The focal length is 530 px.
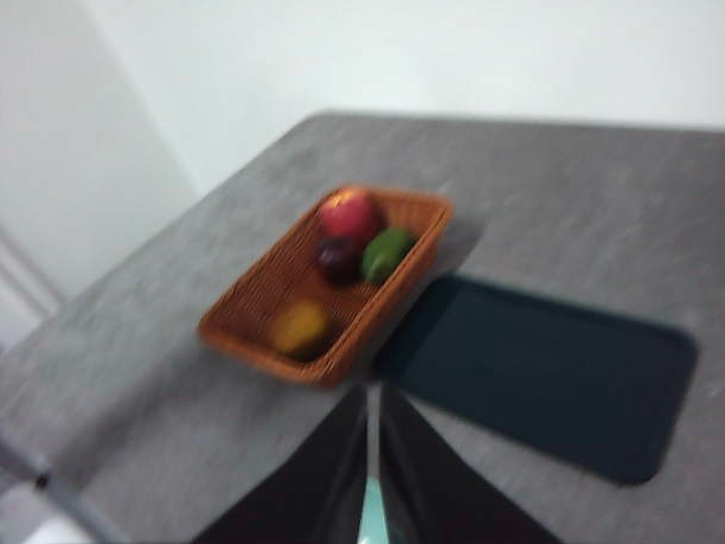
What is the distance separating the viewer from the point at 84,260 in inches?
58.56

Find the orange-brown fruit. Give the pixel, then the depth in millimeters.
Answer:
(300,327), 549 millimeters

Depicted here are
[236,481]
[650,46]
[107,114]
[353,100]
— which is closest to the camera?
[236,481]

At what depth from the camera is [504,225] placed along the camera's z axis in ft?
2.17

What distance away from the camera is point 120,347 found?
0.70 m

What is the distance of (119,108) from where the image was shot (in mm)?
1402

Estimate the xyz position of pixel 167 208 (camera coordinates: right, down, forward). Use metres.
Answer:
(-0.577, -0.190, 1.598)

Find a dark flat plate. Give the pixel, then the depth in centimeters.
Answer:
[539, 373], 48.8 centimeters

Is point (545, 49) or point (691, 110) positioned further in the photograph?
point (545, 49)

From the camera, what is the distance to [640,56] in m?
0.69

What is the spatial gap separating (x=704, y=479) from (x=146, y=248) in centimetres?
79.1

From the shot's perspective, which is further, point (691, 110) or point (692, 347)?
point (691, 110)

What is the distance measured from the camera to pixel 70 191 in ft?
4.59

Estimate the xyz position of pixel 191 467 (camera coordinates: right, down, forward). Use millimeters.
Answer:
(-167, 191, 527)

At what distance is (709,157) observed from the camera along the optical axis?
25.53 inches

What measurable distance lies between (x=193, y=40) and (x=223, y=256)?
2.101 ft

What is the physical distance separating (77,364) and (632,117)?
817 millimetres

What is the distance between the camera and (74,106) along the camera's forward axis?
1.33 m

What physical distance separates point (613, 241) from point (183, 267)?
1.907 feet
